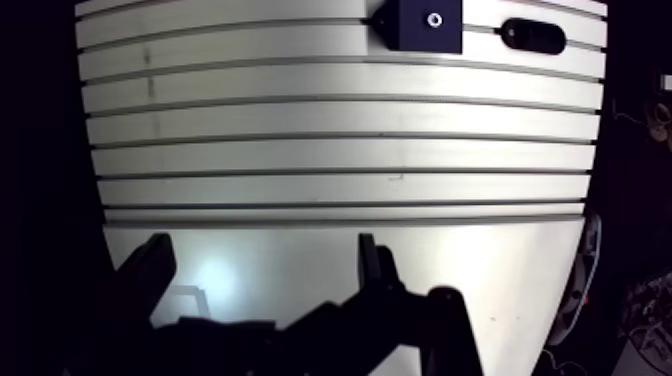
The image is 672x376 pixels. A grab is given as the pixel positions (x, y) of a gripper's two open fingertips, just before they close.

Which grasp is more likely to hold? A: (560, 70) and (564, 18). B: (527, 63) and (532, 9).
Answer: B

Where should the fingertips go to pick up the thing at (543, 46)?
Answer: [[546, 59], [550, 19]]

